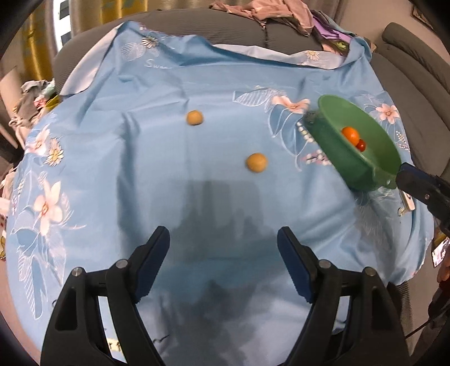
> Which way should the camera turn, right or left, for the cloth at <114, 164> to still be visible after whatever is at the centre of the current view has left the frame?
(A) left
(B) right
(A) left
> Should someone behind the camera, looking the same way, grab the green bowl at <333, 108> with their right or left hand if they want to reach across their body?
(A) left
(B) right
(A) left
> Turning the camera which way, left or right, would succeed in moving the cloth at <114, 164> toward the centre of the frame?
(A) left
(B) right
(A) left
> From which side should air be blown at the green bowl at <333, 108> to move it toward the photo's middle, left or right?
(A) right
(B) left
(A) right
